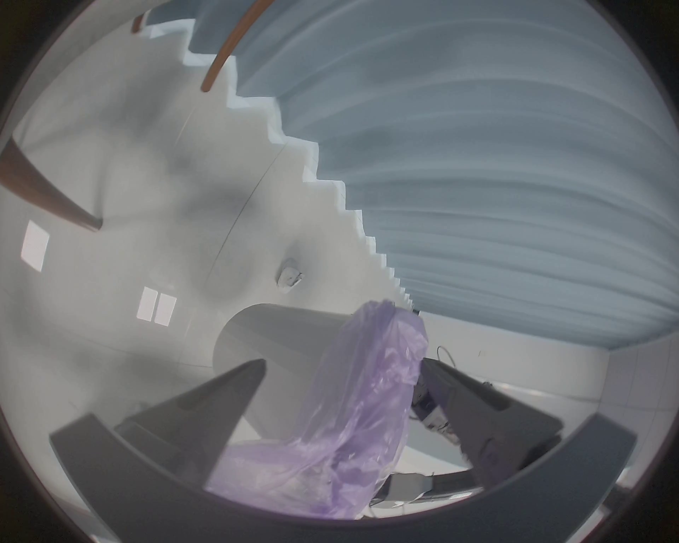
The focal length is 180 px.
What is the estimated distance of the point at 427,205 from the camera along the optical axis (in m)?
0.556

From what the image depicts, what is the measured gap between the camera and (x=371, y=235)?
94.5cm

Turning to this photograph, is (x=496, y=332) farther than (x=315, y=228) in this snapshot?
Yes

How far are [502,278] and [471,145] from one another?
2.531ft

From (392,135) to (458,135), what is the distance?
6.66 inches

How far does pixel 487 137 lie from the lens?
0.925 feet

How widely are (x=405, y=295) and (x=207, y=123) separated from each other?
177.9 centimetres

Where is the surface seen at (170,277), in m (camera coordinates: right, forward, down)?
(-0.406, 0.342, 0.013)

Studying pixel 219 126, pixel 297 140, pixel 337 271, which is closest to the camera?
pixel 219 126

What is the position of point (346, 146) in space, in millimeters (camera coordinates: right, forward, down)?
(21, 490, -383)

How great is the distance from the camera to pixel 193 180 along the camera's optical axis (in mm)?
344

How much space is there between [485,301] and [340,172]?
1319mm

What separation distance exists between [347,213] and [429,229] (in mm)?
366

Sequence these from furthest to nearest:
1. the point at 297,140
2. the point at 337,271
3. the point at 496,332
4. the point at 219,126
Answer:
the point at 496,332
the point at 337,271
the point at 297,140
the point at 219,126

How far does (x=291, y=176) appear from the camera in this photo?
1.882ft

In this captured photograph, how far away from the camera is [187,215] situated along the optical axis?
351 mm

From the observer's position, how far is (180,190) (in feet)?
1.065

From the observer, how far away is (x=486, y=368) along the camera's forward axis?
61.45 inches

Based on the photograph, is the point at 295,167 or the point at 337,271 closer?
the point at 295,167

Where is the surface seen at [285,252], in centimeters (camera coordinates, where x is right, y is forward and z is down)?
(-18.4, 60.3, -6.7)

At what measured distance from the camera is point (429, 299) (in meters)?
1.590

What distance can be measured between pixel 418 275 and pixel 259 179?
3.556 feet

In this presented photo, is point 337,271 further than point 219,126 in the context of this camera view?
Yes
